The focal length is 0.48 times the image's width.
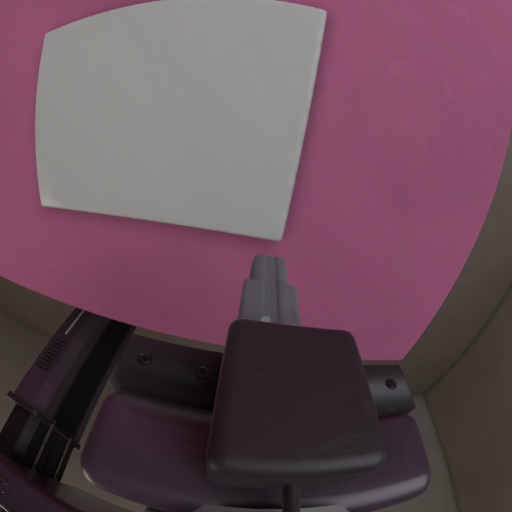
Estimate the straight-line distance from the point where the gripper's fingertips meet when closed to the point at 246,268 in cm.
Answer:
9.5

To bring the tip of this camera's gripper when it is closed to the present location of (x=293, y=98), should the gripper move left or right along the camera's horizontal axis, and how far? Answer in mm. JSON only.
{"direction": "right", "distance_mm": 23}

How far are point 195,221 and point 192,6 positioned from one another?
20.2 cm

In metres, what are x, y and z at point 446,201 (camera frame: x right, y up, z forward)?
(0.201, 0.058, 0.198)

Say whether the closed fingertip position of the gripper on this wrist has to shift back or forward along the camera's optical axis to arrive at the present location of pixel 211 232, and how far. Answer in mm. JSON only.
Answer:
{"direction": "forward", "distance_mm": 76}

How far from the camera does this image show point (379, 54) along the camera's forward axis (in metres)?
0.14

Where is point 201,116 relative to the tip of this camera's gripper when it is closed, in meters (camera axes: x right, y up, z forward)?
(-0.051, 0.126, 0.016)

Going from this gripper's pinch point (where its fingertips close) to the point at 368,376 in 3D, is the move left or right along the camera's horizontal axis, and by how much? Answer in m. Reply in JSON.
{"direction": "right", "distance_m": 0.030}

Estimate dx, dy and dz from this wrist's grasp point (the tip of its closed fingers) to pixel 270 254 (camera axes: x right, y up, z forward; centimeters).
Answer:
(0.8, 1.3, 8.4)

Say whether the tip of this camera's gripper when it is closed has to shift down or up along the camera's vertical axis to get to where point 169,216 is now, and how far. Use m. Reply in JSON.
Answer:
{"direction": "up", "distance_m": 0.049}

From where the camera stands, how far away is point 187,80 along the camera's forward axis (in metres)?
0.16

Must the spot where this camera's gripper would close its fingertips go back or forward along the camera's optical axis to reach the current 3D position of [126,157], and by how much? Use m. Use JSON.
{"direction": "forward", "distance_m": 0.033}

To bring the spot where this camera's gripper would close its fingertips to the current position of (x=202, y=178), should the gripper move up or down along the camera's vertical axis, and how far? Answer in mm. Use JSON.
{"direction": "up", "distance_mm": 79}

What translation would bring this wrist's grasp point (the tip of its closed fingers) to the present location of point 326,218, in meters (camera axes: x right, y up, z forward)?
(0.059, 0.047, 0.062)

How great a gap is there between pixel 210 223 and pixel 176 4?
0.694 ft

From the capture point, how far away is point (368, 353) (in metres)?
0.31

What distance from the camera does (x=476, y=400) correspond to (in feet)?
3.61

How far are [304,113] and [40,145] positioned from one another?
285 millimetres

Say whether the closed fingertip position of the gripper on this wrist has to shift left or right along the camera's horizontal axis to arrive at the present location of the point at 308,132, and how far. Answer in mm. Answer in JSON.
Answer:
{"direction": "right", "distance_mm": 37}

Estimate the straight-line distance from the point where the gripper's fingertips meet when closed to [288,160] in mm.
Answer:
97
